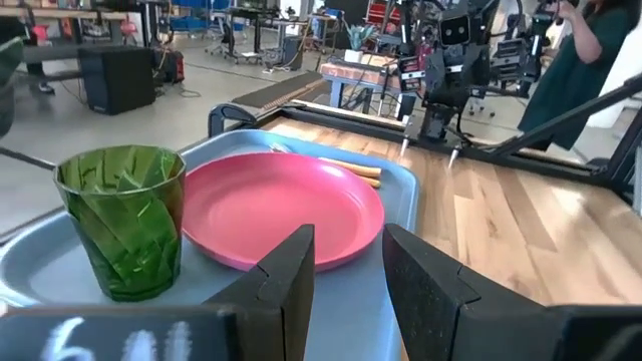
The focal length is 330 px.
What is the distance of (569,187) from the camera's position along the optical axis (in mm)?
647

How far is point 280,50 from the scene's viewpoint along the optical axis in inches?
208.11

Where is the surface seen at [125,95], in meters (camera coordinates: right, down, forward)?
(-1.834, -0.812, 2.996)

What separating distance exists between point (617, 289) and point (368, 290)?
0.31 metres

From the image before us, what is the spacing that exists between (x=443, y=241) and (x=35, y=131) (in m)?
3.15

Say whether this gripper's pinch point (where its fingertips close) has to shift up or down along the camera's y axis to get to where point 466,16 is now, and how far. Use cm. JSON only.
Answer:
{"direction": "up", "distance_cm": 26.8}

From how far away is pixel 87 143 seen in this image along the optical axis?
7.823ft

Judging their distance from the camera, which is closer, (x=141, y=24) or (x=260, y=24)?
(x=141, y=24)

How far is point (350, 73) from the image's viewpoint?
178.9cm

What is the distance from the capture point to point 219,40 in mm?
5613

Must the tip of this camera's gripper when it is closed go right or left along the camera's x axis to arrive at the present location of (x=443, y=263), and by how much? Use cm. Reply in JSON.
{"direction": "right", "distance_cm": 1.8}

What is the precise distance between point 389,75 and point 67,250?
5.619 ft

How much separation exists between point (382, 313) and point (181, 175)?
212 millimetres

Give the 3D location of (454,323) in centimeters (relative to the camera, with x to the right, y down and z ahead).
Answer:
(2.5, 2.7, 6.1)

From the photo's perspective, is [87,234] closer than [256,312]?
No

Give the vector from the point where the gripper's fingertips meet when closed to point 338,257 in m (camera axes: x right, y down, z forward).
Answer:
(0.005, 0.052, 0.201)

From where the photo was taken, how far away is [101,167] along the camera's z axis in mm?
269

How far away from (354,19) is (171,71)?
2.69 meters

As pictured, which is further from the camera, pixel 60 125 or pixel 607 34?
pixel 60 125

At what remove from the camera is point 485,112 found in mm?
3684

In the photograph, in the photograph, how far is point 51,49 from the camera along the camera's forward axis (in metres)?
2.61

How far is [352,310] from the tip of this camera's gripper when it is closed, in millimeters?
216

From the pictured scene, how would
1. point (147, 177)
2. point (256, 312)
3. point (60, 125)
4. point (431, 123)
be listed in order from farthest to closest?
point (60, 125), point (431, 123), point (147, 177), point (256, 312)

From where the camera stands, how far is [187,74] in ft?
14.93

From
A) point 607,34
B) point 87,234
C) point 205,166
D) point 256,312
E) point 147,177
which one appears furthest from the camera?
point 607,34

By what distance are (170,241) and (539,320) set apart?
27.7 centimetres

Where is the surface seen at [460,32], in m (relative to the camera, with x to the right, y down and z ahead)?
(0.213, -0.232, 0.498)
